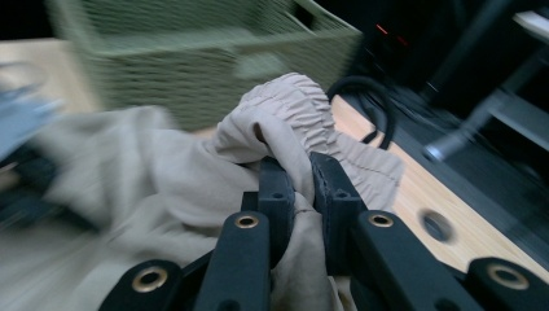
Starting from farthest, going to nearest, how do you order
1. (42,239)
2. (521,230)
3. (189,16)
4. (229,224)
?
1. (521,230)
2. (189,16)
3. (42,239)
4. (229,224)

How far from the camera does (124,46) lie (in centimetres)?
48.0

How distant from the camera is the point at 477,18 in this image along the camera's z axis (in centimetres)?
156.7

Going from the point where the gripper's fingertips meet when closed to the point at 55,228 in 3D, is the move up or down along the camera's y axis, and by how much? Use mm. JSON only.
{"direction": "down", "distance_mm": 56}

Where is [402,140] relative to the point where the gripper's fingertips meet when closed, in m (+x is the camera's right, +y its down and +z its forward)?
(0.759, -0.095, 1.572)

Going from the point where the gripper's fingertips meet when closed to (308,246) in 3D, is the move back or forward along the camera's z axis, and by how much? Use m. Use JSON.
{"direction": "back", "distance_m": 0.032}

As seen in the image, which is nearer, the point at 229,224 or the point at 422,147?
the point at 229,224

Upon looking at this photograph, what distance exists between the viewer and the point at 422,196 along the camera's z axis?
406 mm

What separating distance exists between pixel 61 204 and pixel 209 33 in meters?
0.466

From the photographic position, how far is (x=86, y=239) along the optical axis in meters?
0.239

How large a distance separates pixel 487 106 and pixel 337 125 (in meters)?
1.674

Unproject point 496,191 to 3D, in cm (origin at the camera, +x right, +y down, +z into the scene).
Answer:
(125.0, 20.1, 156.8)

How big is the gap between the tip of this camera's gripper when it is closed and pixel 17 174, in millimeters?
209

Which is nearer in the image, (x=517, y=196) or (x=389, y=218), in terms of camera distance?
(x=389, y=218)

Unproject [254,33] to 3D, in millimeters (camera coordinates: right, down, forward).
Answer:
(-44, -273, 626)

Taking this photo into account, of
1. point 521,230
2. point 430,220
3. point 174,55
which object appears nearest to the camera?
point 174,55

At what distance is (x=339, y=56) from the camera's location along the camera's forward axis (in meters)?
0.462

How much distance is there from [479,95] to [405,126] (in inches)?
21.11

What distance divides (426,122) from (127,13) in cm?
190.7

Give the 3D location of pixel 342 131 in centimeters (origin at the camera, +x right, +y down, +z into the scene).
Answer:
(11.3, -3.9, 46.3)

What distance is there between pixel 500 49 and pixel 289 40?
6.039 feet

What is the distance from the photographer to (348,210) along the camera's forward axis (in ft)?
0.251

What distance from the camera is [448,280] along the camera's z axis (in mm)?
50

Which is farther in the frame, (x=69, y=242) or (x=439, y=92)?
(x=439, y=92)

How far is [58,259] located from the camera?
8.98 inches

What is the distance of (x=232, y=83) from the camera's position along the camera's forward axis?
0.362 meters

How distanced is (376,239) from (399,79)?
2.153m
